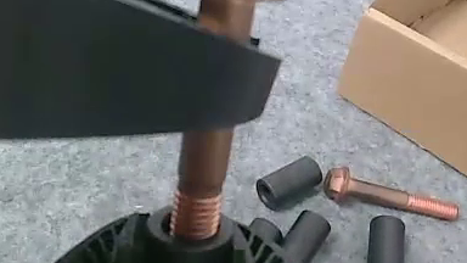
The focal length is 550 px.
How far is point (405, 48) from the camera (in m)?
0.305
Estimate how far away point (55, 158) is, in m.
0.306
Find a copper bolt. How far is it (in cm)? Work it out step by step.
Pixel: (341, 184)
Opposite edges: (325, 181), (455, 203)
Apparent size = √((455 - 325)² + (203 - 181)²) = 132 px
Real size ≈ 7.3 cm
Distance from the camera = focal length × real size / apparent size = 550 × 7.3 / 132 = 30.4 cm
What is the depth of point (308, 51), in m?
0.389
